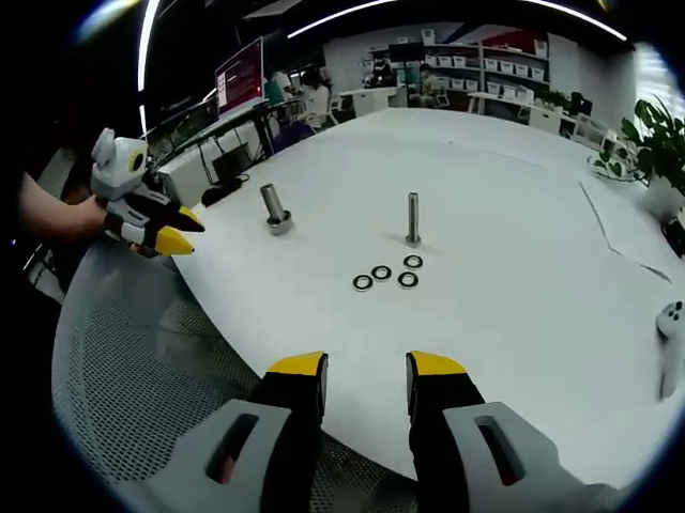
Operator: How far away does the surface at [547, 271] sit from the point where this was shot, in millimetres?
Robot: approximately 180 millimetres
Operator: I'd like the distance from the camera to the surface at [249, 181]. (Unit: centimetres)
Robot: approximately 49.8 centimetres
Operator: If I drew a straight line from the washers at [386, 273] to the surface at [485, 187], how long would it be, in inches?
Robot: approximately 9.3 inches
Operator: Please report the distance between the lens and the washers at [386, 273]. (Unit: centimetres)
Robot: approximately 21.9 centimetres
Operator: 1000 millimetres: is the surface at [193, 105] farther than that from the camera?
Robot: yes
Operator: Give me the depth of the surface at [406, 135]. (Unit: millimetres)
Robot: approximately 564 millimetres
